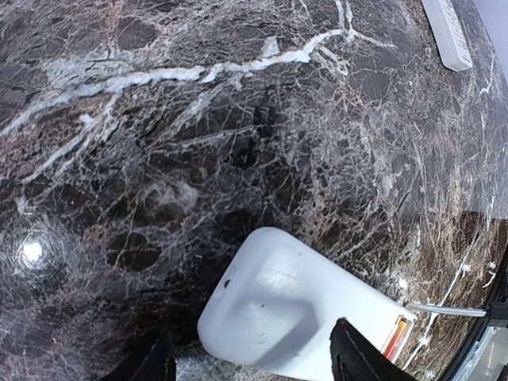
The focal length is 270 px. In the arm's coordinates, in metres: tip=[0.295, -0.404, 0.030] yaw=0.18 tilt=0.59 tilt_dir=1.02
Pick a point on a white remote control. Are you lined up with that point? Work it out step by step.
White remote control: at (448, 35)
Spot straight below the gripper: (253, 335)
Error right in the image ≈ 0.184 m
Error up in the image ≈ 0.183 m
Image right, in the arm's axes = (cos(yaw), sin(yaw)) = (cos(0.18), sin(0.18)) = (0.984, 0.179)
Image up, in the arm's axes = (-sin(yaw), cos(yaw)) = (-0.179, 0.984)
Move = error right × image right + error up × image up = 0.184 × (0.984, 0.179) + 0.183 × (-0.179, 0.984) = (0.148, 0.213) m
Target = tip + move = (0.295, -0.404) + (0.148, 0.213) = (0.443, -0.191) m
Length of the move = √(0.148² + 0.213²) = 0.259 m
Lined up (within 0.02 m)? 0.259 ≥ 0.02, so no
